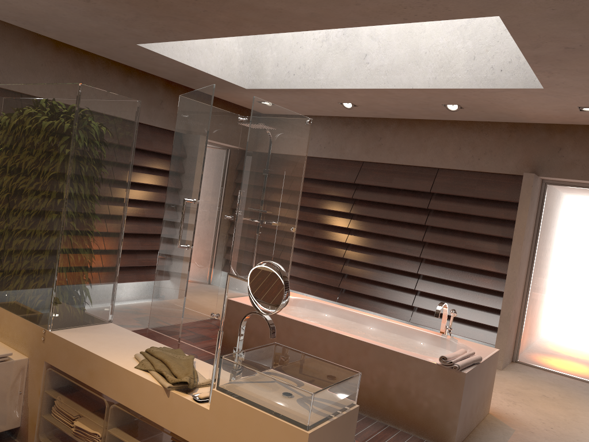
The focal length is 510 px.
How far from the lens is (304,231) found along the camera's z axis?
678 cm

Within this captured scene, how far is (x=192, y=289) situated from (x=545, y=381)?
3601 millimetres

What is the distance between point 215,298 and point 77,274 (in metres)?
3.04

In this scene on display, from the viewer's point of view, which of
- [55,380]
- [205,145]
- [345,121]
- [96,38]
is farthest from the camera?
[345,121]

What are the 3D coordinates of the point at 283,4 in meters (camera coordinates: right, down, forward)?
(-0.06, -1.24, 2.92)

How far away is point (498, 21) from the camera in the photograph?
403 cm

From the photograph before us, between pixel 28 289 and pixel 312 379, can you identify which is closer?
pixel 312 379

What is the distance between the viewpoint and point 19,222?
267cm

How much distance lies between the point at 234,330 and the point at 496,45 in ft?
10.2

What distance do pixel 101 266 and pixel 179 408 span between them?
3.34 ft

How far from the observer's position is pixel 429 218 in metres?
5.85

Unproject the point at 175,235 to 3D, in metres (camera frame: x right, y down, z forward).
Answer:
(-1.03, 0.12, 4.40)

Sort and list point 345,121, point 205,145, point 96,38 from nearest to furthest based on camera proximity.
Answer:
point 205,145, point 96,38, point 345,121

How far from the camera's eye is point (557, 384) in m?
4.96

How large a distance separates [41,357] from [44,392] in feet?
0.56

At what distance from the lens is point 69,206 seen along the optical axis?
8.05 feet

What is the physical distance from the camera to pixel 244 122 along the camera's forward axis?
4.92 meters

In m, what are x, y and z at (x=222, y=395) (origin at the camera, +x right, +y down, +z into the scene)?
(-0.26, 0.62, 1.83)

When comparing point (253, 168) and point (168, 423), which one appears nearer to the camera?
point (168, 423)

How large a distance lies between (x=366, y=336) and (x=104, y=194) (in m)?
2.36

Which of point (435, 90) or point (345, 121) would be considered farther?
point (345, 121)

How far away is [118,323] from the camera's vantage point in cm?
483

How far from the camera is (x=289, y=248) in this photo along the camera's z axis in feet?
16.3
